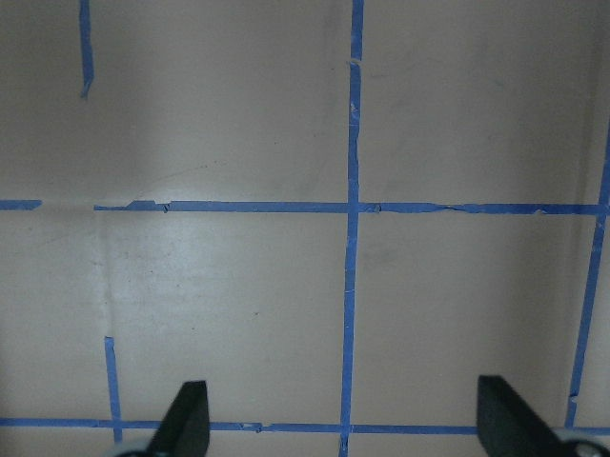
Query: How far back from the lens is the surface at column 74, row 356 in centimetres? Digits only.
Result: 46.1
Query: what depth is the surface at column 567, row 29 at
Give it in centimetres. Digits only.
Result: 38.6
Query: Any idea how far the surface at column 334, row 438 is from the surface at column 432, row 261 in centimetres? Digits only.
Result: 22.1
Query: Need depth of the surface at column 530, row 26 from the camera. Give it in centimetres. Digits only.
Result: 38.7
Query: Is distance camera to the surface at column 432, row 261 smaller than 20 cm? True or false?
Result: False
